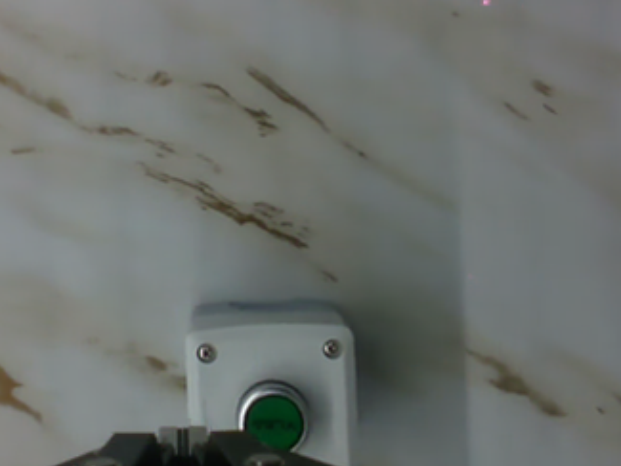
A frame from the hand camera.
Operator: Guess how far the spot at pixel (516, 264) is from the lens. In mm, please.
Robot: 431 mm, roughly.
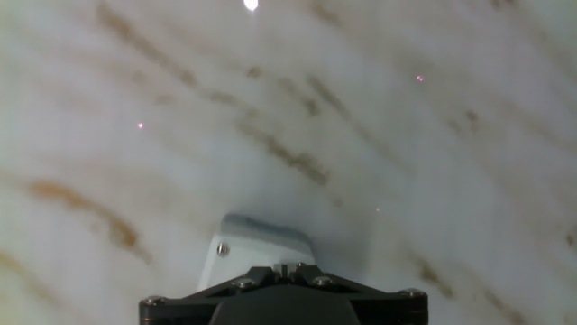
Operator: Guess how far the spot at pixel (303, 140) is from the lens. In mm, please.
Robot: 352 mm, roughly.
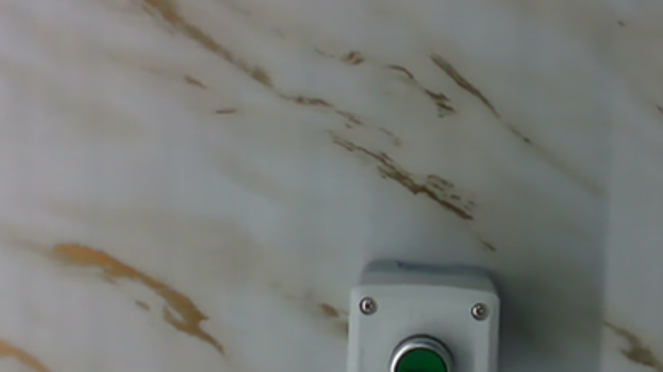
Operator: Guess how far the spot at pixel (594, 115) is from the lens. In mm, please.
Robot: 395 mm, roughly.
